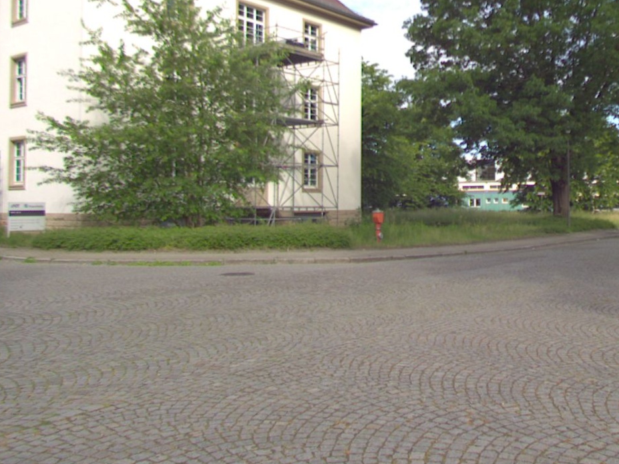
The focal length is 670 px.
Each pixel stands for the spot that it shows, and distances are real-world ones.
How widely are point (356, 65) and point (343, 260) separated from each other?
876 inches

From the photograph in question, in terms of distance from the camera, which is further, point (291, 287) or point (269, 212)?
point (269, 212)

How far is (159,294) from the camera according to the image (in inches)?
450

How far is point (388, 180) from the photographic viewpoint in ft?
162

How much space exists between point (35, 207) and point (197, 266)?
1036 centimetres

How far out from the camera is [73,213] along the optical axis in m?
25.1

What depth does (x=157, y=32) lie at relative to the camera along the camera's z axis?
78.7ft

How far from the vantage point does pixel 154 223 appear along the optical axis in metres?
26.3

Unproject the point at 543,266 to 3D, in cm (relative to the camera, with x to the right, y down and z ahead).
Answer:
(566, 84, 1555)

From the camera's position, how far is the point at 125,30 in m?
25.0

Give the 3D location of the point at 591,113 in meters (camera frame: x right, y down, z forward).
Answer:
(14.09, -5.67, 31.24)

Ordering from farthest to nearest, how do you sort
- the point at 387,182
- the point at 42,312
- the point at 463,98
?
the point at 387,182 > the point at 463,98 > the point at 42,312

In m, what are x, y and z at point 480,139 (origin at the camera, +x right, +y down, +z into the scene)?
(7.18, -3.73, 27.12)

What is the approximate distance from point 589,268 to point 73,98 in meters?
21.2

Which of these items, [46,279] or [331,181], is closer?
[46,279]

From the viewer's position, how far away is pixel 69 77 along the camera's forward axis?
28086 mm

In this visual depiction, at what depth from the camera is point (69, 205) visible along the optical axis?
2812cm

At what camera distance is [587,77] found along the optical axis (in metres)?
31.0

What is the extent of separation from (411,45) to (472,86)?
949 cm

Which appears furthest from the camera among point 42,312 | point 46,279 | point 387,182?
point 387,182

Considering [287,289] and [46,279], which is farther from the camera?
[46,279]

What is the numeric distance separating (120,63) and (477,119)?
14258 millimetres

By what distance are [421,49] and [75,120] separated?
19425 millimetres
